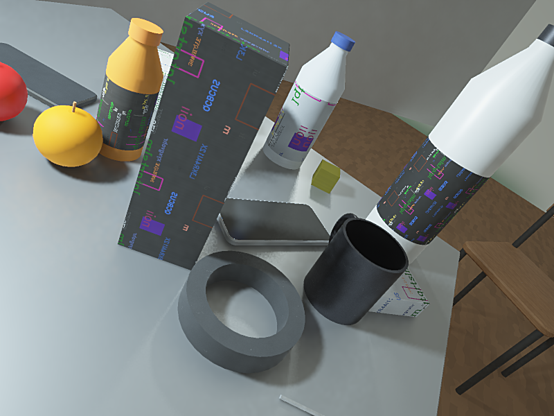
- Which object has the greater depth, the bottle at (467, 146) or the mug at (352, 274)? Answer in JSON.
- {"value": "bottle"}
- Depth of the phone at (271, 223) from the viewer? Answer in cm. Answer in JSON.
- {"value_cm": 45.3}
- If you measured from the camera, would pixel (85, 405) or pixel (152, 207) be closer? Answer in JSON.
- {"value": "pixel (85, 405)"}
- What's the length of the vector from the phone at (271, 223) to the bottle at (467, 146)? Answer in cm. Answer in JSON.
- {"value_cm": 23.7}
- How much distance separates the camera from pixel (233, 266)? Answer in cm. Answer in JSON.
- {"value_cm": 35.5}
